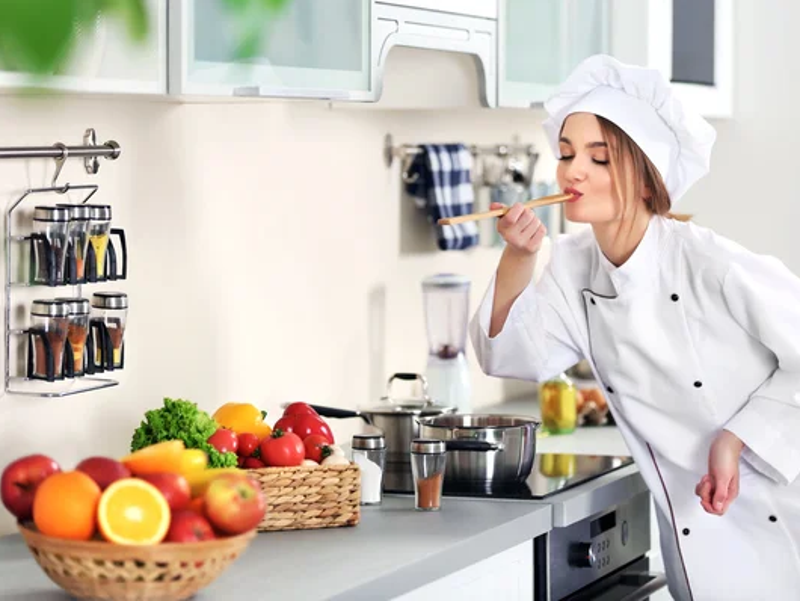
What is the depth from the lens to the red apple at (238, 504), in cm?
243.0
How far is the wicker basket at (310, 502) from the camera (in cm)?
296.5
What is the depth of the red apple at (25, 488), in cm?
247.5
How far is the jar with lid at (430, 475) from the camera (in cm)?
311.5
